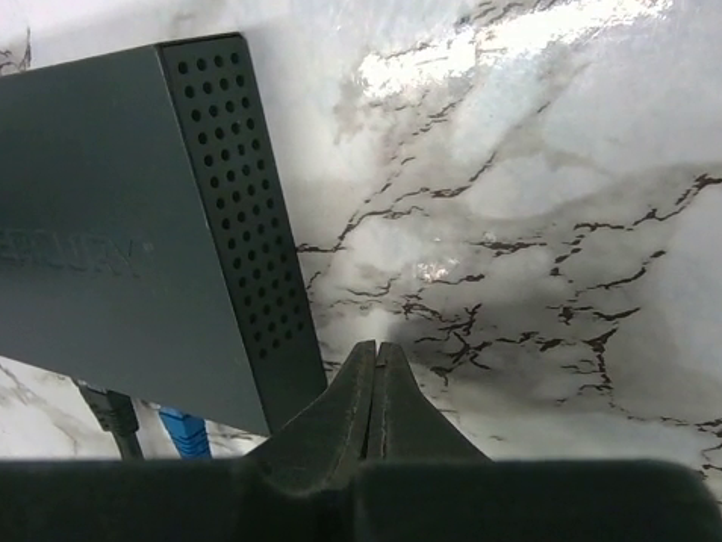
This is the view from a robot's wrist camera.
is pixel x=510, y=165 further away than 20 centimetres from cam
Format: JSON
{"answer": false}
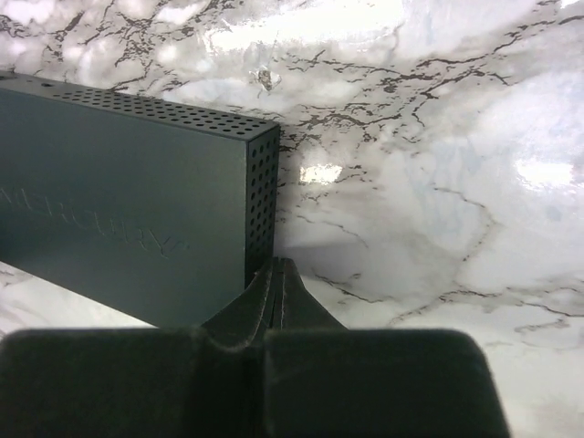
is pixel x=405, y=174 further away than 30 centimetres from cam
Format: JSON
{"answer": false}
